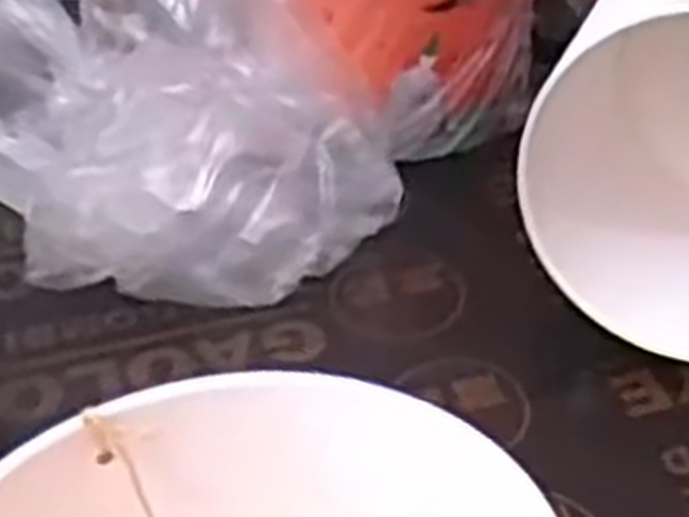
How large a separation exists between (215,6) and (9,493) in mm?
395

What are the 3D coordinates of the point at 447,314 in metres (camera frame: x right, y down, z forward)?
(0.050, 0.027, 0.624)

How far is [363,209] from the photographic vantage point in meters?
0.610

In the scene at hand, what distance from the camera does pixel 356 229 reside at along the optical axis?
1.970ft

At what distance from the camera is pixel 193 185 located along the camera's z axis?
568 mm

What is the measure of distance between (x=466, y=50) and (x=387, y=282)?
0.132 meters

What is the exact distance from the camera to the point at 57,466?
0.367m

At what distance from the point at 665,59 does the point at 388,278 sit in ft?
0.573

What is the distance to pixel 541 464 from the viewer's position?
1.736ft

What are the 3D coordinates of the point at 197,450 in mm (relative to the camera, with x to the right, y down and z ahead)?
(-40, 55, 375)

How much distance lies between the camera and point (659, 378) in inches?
22.43

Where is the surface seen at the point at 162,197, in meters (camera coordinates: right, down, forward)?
(-0.075, -0.025, 0.574)

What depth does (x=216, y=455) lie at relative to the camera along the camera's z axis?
0.374 m

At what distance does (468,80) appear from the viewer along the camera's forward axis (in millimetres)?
690

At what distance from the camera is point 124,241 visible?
0.570 metres
